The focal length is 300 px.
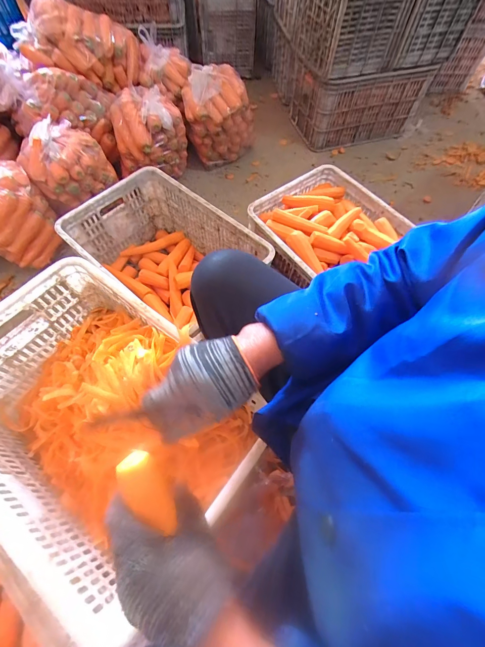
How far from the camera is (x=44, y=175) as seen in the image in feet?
3.12

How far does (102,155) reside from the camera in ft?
3.44

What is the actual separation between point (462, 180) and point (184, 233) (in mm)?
1240

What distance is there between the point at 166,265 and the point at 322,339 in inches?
28.74

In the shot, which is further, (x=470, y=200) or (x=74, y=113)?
(x=470, y=200)

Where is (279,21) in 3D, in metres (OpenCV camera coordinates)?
(0.221, -1.793, 1.767)

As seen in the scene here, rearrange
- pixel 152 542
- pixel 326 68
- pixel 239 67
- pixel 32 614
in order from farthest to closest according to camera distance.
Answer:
1. pixel 239 67
2. pixel 326 68
3. pixel 32 614
4. pixel 152 542

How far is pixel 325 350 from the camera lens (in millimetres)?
337

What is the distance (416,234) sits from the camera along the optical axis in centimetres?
32.0

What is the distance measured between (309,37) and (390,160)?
0.67 metres

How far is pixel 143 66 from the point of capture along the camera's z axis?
4.258ft

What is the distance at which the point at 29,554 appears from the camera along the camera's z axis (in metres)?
0.44

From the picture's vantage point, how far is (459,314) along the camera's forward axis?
0.649 ft

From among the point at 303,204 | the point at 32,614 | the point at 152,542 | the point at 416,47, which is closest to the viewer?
the point at 152,542

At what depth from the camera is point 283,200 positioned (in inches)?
34.46

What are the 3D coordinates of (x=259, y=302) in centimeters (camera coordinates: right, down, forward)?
(2.8, -3.5, 48.1)

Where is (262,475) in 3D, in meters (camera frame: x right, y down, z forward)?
(0.048, 0.369, 0.722)

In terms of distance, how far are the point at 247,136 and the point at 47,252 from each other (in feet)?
3.27

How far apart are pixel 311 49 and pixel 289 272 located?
114.4 cm

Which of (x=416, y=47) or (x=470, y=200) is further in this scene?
(x=470, y=200)

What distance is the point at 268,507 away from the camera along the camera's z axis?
0.70 metres

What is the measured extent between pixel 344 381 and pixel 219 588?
210mm

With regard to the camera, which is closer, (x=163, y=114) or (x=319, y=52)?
(x=163, y=114)
